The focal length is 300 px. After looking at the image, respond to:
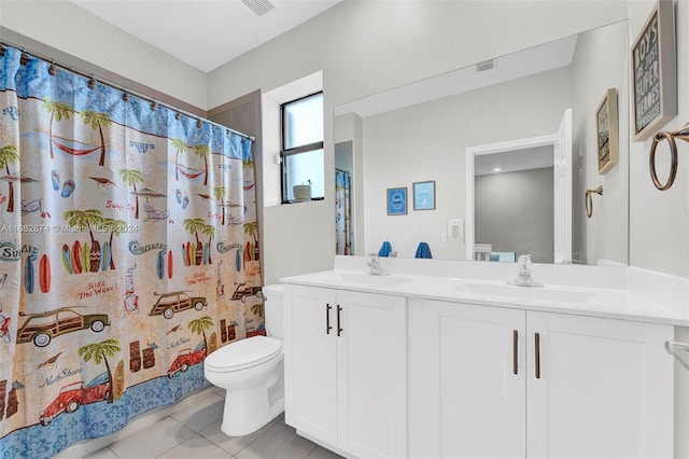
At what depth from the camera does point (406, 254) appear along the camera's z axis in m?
1.79

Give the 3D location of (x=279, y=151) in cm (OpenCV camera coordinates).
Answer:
(-56, -67, 255)

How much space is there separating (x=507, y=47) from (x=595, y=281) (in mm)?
1169

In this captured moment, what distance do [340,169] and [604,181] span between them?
4.48ft

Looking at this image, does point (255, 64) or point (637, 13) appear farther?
point (255, 64)

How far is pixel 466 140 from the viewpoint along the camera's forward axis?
1592 mm

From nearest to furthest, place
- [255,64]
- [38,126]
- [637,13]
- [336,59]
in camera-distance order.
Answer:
1. [637,13]
2. [38,126]
3. [336,59]
4. [255,64]

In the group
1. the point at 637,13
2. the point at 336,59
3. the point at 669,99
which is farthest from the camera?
the point at 336,59

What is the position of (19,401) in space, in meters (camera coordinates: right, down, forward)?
(-1.49, 0.79, 1.36)

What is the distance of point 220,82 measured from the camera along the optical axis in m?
2.68

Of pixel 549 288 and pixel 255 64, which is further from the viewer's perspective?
pixel 255 64

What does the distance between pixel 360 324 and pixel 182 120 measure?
1.84 meters

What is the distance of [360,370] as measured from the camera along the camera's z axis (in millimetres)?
1390

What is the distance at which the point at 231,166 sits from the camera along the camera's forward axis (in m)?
2.37

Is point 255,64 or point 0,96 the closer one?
point 0,96

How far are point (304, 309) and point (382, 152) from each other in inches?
41.1

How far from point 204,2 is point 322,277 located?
76.7 inches

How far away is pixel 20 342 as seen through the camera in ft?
4.50

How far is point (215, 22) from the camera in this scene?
212 centimetres

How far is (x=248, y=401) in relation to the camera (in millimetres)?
1769

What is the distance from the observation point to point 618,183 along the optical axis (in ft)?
4.08

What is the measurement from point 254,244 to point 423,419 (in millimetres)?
1791

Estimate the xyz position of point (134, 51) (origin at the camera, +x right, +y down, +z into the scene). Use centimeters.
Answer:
(-157, -133, 222)
